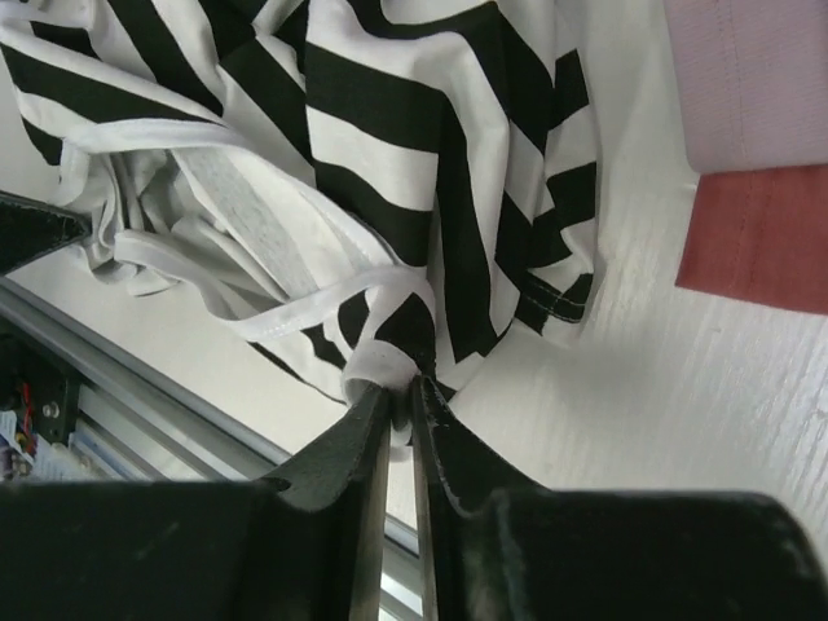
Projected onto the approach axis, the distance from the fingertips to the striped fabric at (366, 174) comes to 0.069 metres.
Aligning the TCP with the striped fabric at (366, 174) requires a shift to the left.
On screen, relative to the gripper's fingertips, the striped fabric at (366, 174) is higher.
